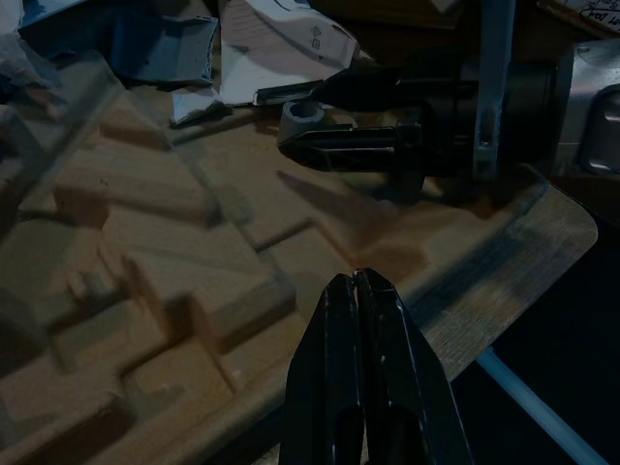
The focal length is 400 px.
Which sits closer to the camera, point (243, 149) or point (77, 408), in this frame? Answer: Point (77, 408).
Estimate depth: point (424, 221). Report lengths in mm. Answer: 202 mm.
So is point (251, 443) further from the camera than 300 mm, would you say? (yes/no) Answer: No.
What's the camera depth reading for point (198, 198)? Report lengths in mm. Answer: 194 mm.
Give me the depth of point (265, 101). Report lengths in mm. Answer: 270 mm.
